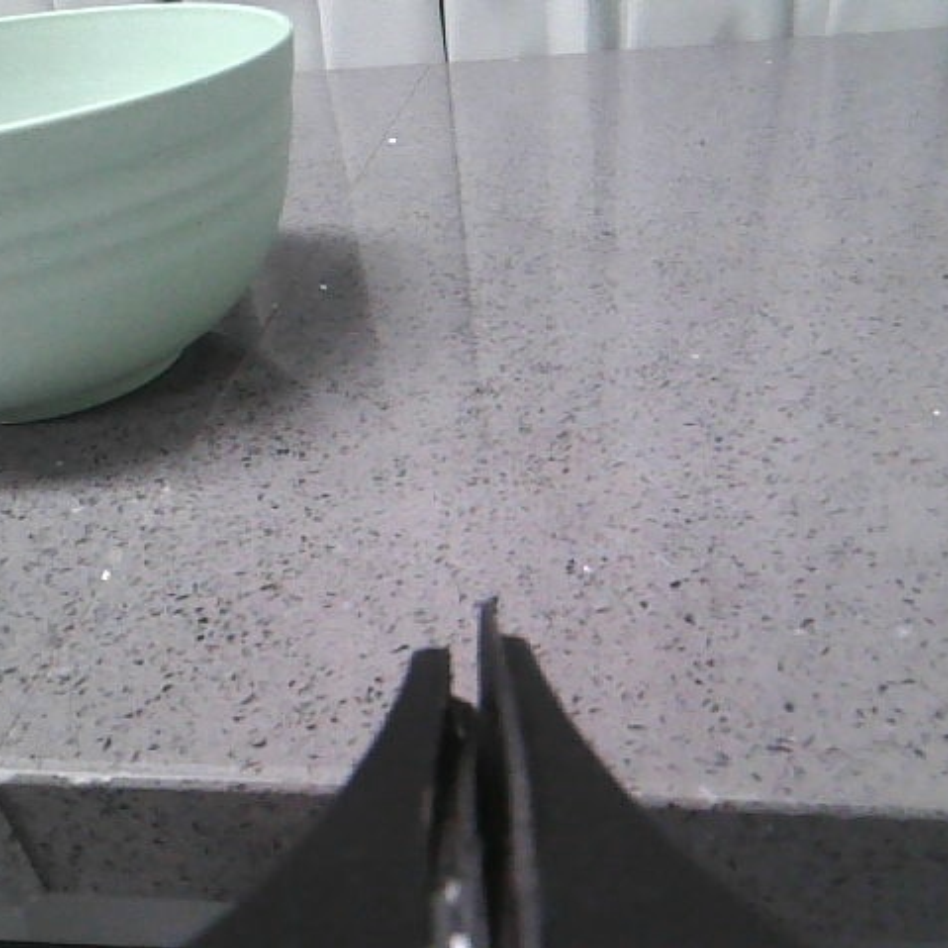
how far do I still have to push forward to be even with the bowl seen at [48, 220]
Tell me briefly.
Close to 13.4 cm.

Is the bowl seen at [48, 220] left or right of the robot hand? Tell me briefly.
For the bowl seen at [48, 220], it's left.

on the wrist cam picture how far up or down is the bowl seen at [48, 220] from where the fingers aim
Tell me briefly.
Nudge it 4.1 cm up.

